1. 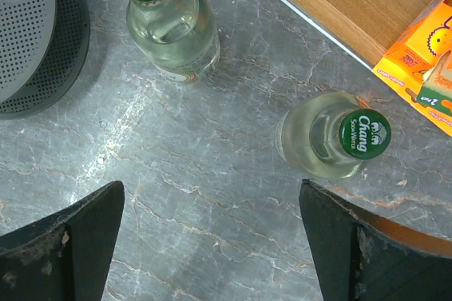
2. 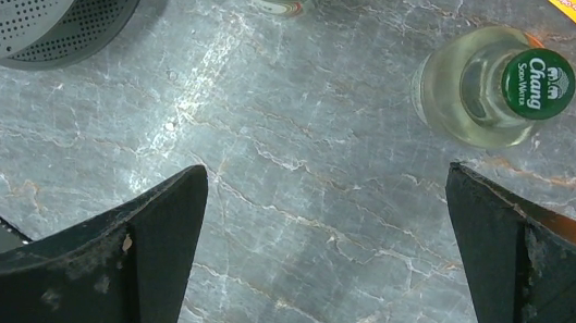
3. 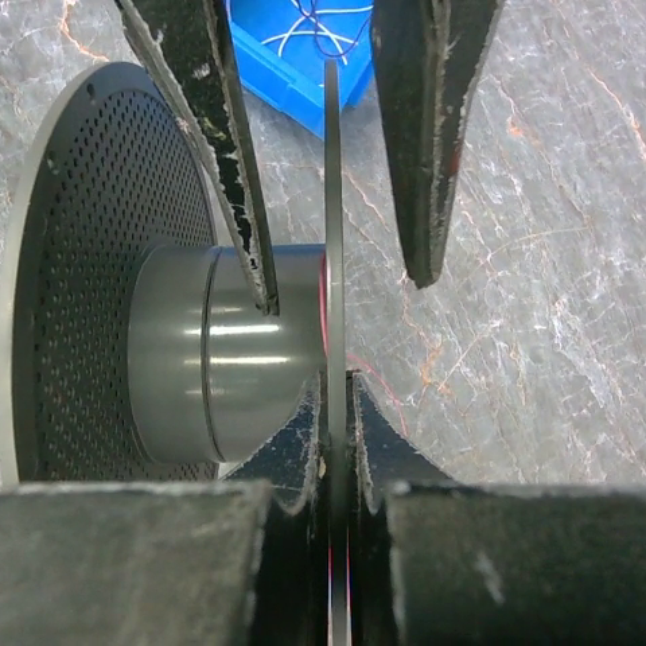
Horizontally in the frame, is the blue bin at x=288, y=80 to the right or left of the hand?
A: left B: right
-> A
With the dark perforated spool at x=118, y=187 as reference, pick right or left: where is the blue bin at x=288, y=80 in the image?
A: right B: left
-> A
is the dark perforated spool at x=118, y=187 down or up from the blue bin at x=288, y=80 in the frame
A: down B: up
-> A
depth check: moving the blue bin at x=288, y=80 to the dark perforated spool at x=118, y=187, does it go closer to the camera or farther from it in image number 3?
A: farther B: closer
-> B
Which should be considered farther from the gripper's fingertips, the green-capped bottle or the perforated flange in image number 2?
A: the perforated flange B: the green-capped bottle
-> A
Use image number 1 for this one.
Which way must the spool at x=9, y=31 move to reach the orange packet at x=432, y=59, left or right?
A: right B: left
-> A
